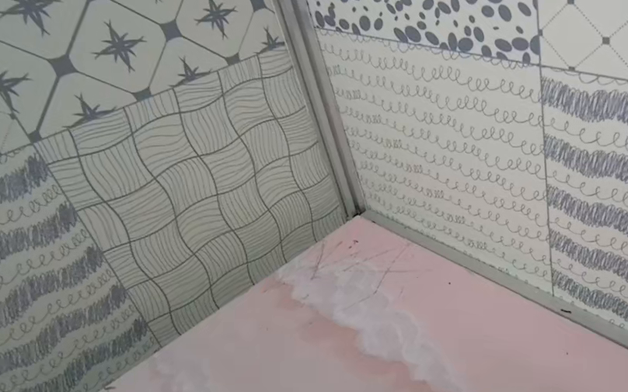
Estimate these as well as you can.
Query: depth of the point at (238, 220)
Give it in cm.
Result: 82.3
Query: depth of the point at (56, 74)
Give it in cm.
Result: 67.1
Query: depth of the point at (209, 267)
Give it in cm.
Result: 81.6
